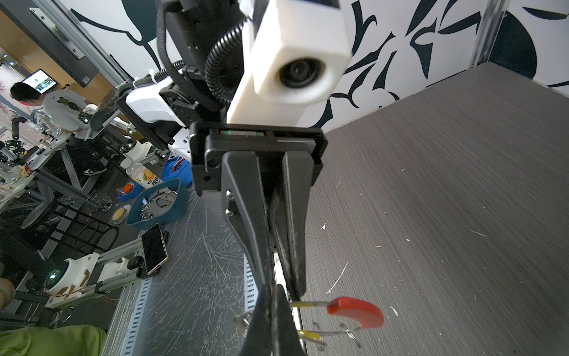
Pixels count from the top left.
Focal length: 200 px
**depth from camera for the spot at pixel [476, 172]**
~43.9cm.

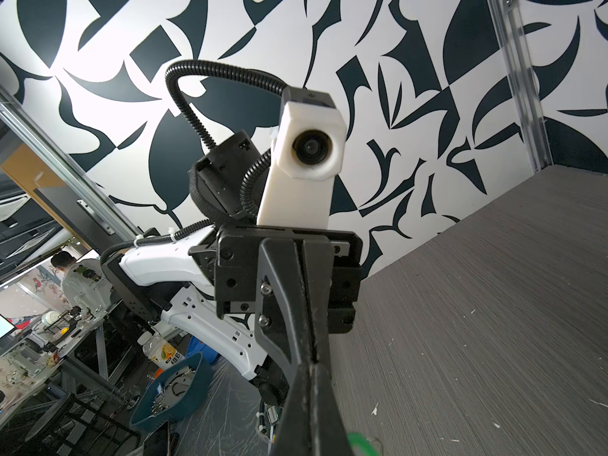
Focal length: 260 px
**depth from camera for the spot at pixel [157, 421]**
~70.5cm.

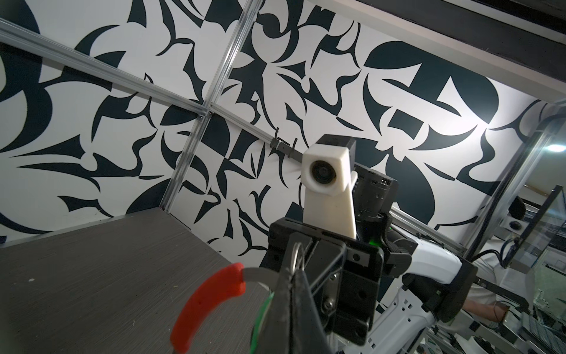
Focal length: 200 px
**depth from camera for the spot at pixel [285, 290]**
~7.5cm.

